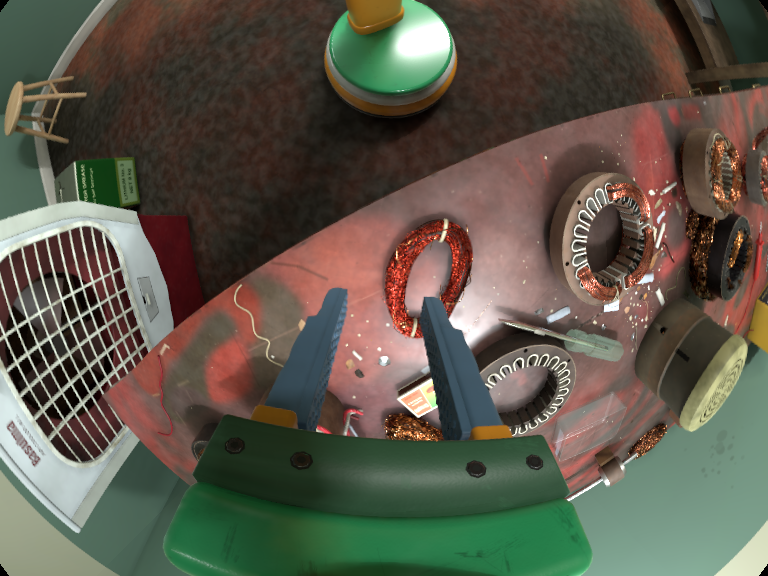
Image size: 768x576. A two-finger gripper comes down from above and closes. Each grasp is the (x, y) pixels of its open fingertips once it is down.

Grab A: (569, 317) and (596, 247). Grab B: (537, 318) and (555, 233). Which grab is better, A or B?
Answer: A

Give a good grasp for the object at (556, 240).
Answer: [[604, 213], [614, 163]]

